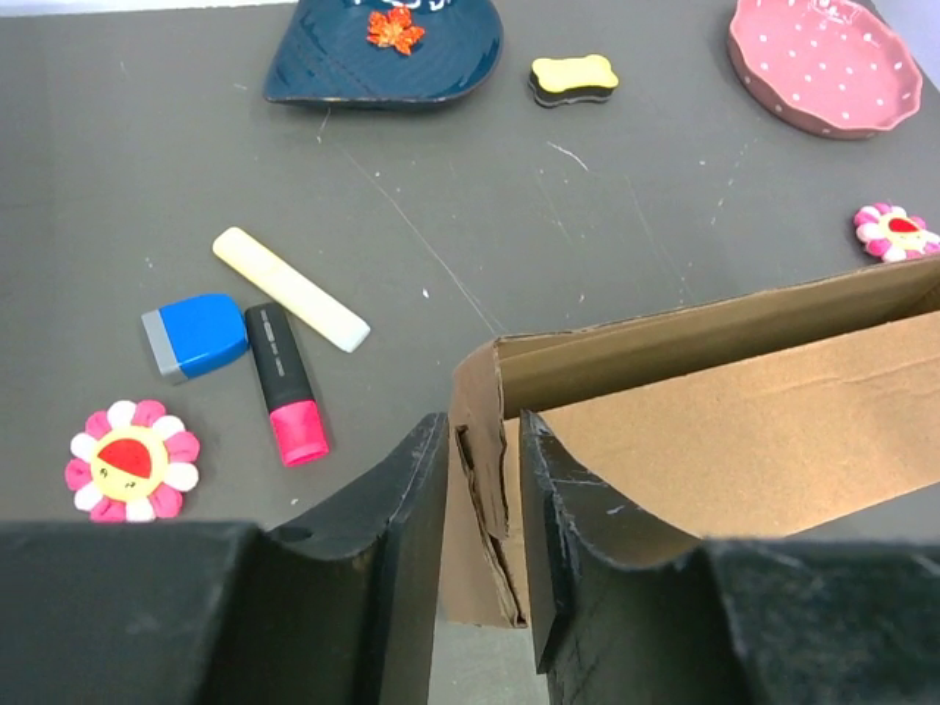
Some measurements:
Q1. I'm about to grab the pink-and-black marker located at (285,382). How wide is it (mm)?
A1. 28 millimeters

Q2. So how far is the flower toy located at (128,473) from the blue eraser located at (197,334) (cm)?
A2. 8.6 centimeters

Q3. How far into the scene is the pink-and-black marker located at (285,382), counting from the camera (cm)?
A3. 34.2 centimeters

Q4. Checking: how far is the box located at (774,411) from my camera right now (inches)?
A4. 7.7 inches

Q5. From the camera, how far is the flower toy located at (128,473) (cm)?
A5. 30.6 centimeters

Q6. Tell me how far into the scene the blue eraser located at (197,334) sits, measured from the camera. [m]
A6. 0.340 meters

